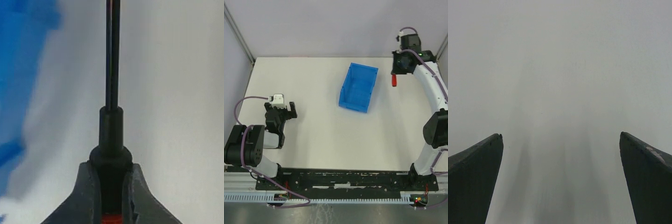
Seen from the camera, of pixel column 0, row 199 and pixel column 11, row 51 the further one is pixel column 0, row 199.
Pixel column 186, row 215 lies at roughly 14 inches from the camera.
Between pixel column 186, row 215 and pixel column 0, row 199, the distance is 8 inches.
